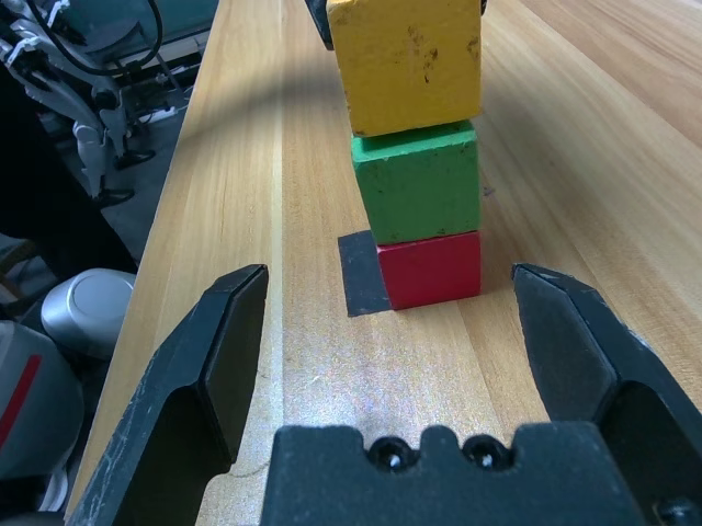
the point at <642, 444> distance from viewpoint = 7.3 cm
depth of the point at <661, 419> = 7.0 cm
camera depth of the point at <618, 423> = 7.7 cm
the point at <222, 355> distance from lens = 9.0 cm
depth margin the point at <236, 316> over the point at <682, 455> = 3.2 cm
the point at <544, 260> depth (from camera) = 18.6 cm
